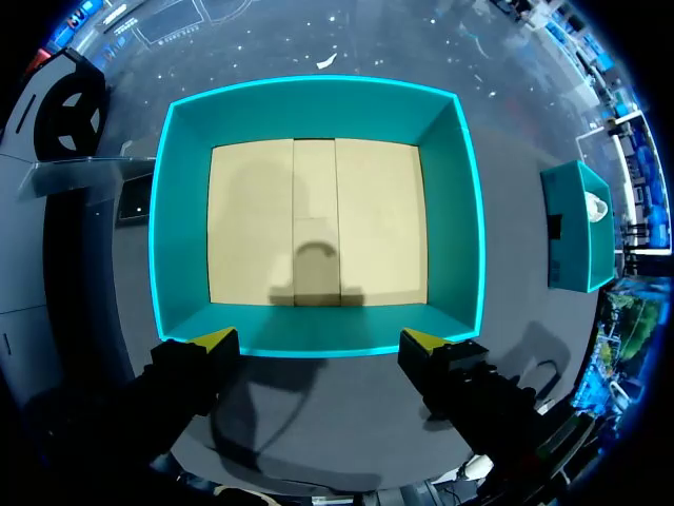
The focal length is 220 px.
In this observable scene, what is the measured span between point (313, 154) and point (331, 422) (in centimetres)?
48.2

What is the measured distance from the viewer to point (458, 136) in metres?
0.213

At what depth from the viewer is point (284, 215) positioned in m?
0.328

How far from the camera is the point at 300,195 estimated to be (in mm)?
328

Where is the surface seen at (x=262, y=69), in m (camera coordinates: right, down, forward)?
(-0.134, -0.367, 0.320)

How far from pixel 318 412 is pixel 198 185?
445mm

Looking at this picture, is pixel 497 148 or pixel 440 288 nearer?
pixel 440 288

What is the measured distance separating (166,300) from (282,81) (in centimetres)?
28.9

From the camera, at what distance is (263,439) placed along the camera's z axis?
0.335 m

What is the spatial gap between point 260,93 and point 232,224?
0.655 feet

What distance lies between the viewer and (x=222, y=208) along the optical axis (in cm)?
32.4

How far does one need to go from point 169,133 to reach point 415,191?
37.0 cm

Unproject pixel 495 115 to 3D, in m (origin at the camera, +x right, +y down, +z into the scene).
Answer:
(0.394, -0.324, 0.341)

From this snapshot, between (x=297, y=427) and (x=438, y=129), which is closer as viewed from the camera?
(x=438, y=129)

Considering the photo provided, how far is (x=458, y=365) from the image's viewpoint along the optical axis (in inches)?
2.37

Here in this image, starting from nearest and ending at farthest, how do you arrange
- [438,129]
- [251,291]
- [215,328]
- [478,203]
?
[478,203]
[215,328]
[438,129]
[251,291]

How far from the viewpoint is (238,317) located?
10.72 inches

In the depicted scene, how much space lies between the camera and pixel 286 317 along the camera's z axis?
0.931 feet

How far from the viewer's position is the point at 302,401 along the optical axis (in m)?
0.337

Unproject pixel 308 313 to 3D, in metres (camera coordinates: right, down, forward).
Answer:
(-0.030, 0.085, 0.300)

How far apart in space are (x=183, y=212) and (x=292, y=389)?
0.335m

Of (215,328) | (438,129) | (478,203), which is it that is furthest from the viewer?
(438,129)

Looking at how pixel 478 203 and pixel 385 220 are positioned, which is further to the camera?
pixel 385 220
